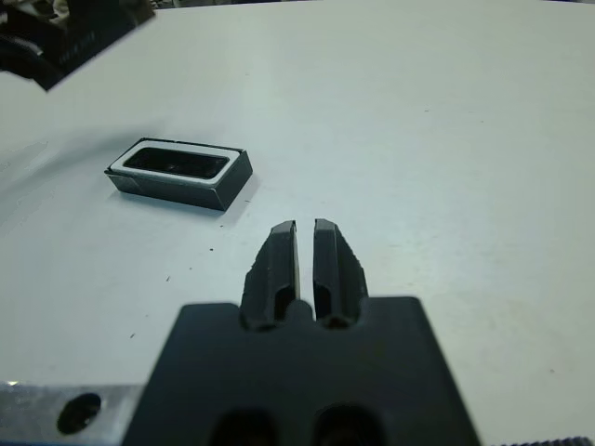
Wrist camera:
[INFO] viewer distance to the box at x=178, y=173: 21cm
